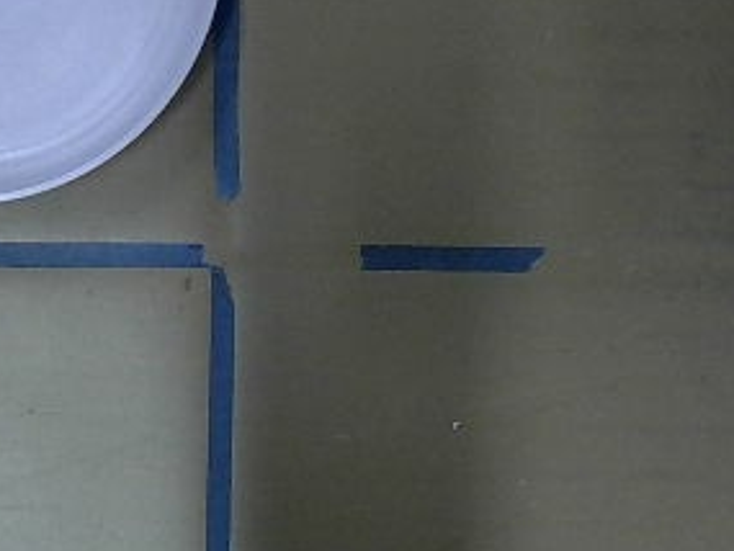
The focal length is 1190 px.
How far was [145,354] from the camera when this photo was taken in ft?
1.574

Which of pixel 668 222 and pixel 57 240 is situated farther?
pixel 668 222

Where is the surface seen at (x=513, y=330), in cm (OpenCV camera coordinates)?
(5.9, 2.3, 50.0)

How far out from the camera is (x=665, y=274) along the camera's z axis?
0.506 metres

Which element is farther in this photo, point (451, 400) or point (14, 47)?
point (451, 400)

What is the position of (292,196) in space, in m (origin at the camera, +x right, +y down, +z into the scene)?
(-0.030, -0.032, 0.483)

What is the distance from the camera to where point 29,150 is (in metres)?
0.461

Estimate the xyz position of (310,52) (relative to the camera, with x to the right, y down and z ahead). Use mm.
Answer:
(-23, -89, 480)

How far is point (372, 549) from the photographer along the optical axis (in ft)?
1.635

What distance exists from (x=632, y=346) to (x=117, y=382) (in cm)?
21.2

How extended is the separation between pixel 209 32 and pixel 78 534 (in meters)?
0.212

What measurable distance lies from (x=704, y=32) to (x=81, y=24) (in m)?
0.249

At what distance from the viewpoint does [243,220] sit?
48.1 centimetres

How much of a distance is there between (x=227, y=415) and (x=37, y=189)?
0.121 m

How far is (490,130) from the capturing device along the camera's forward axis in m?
0.492

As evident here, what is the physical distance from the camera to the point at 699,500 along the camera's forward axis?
1.691 feet

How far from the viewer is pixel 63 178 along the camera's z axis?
449mm

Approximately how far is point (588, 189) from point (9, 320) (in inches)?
9.51

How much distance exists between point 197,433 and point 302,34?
0.549 ft

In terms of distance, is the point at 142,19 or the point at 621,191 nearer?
the point at 142,19

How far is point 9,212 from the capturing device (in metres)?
0.468
